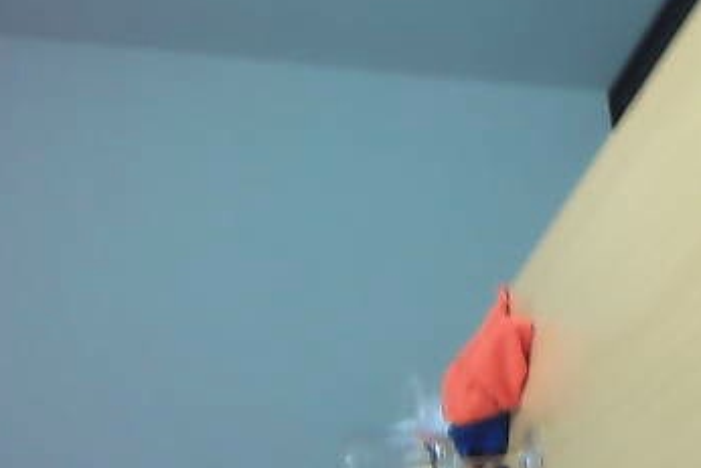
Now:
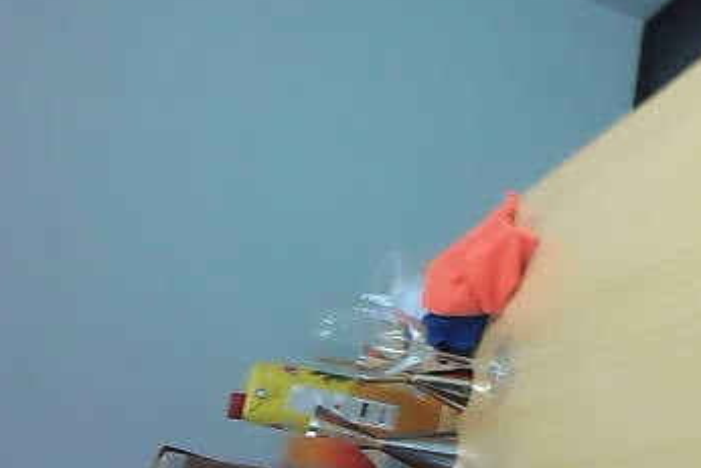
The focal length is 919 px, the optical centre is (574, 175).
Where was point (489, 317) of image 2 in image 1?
[509, 411]
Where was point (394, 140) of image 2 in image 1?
[395, 270]
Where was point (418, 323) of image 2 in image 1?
[443, 437]
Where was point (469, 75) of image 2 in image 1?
[452, 189]
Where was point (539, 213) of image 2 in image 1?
[529, 299]
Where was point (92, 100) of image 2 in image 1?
[98, 311]
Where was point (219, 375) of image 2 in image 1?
out of view
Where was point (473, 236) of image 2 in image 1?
[475, 338]
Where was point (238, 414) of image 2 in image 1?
out of view
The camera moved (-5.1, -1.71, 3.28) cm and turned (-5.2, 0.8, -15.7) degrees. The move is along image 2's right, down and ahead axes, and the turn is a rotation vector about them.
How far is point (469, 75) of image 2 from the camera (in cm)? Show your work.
Same point in image 1: (452, 189)
Lens distortion: small
Without the rotation = (452, 189) rotated by (5.2, -0.8, 15.7) degrees = (451, 71)
Shift in x = 451 - 469 = -18 px
Pixels from centre = 451 - 574 = -123 px
Depth = (focal length × move right - pixels from centre × move ahead) / shift = (919 × (-5.1) - (-123) × 3.28) / (-18) = (-4686.9 - (-403.44)) / (-18) = -4283.46 / (-18) = 238.0 cm
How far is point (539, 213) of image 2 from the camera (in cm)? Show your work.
Same point in image 1: (529, 299)
Lens distortion: small
Without the rotation = (529, 299) rotated by (5.2, -0.8, 15.7) degrees = (496, 198)
Shift in x = 496 - 539 = -43 px
Pixels from centre = 496 - 574 = -78 px
Depth = (focal length × move right - pixels from centre × move ahead) / shift = (919 × (-5.1) - (-78) × 3.28) / (-43) = (-4686.9 - (-255.84)) / (-43) = -4431.06 / (-43) = 103.0 cm
